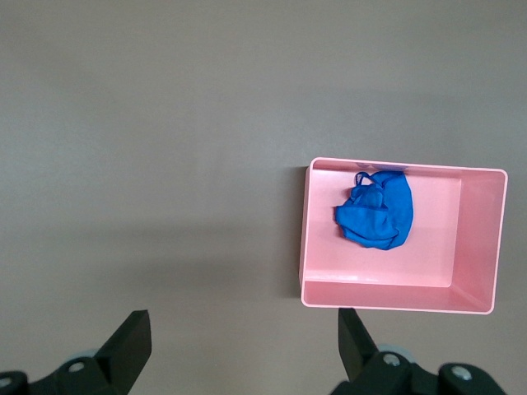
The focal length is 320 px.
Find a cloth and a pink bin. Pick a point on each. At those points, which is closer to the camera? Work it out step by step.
Cloth: pixel (375, 217), depth ≈ 56.5 cm
Pink bin: pixel (443, 271), depth ≈ 62.6 cm
Compare the depths: 56.5 < 62.6
Closer to the camera: cloth
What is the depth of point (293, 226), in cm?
61.2
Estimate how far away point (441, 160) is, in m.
0.61
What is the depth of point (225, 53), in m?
0.59
